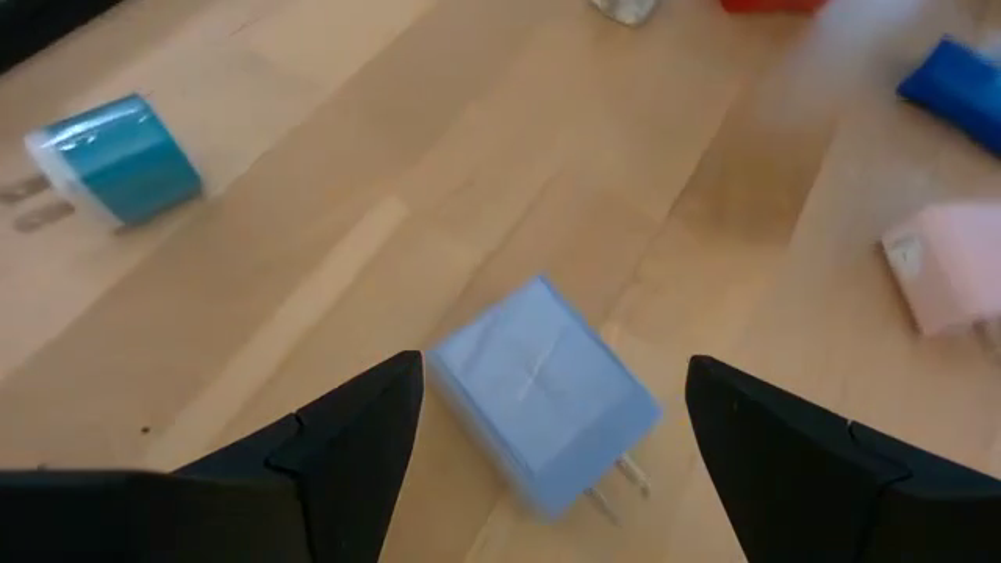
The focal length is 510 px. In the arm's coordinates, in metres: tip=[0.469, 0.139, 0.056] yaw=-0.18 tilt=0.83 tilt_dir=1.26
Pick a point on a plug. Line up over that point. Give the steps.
Plug: pixel (545, 390)
Going straight down, the gripper lands at: (527, 408)
Offset right in the image ≈ 0.005 m
Offset up in the image ≈ 0.005 m
Image right, in the arm's axes = (cos(yaw), sin(yaw)) = (cos(-0.18), sin(-0.18)) = (0.984, -0.179)
Image up, in the arm's axes = (-sin(yaw), cos(yaw)) = (0.179, 0.984)
Move = offset right * image right + offset up * image up = 0.005 * (0.984, -0.179) + 0.005 * (0.179, 0.984) = (0.006, 0.004) m
Target = tip + move = (0.469, 0.139) + (0.006, 0.004) = (0.475, 0.143) m
Distance to move = sqrt(0.006^2 + 0.004^2) = 0.007 m
Lined up before moving (within 0.02 m)? 0.007 < 0.02, so yes
